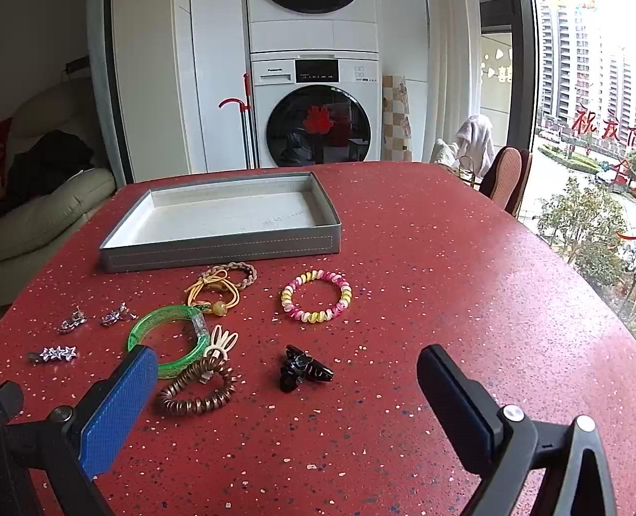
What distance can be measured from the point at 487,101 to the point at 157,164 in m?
1.59

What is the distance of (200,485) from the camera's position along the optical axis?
0.14m

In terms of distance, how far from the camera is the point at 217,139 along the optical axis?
1350mm

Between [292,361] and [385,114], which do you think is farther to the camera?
[385,114]

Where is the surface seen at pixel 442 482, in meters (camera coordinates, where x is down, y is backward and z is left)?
(0.135, -0.140, -0.080)

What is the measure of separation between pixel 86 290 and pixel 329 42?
1.36m

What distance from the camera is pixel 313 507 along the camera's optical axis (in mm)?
131

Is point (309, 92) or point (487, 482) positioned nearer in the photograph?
point (487, 482)

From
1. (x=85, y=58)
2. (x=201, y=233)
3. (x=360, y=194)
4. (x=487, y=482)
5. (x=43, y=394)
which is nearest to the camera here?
(x=487, y=482)

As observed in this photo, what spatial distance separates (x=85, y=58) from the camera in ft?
4.15

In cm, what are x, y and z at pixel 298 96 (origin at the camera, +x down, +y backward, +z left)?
(-73.5, -126.2, 7.4)

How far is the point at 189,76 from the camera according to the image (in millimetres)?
1080

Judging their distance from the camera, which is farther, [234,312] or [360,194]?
[360,194]

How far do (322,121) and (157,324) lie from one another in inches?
51.39

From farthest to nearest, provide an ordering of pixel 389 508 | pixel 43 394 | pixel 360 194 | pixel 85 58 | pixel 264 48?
pixel 85 58
pixel 264 48
pixel 360 194
pixel 43 394
pixel 389 508

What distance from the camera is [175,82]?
3.003ft

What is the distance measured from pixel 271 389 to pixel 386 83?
4.996ft

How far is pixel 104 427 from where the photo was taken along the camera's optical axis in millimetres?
60

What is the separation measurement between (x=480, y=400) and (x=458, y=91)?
135.5 centimetres

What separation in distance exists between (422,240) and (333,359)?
22.3 cm

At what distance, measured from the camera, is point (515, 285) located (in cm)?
30.2

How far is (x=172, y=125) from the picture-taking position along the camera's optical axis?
1.00 m

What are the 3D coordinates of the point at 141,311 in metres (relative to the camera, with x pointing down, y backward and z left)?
(0.053, -0.267, 0.174)
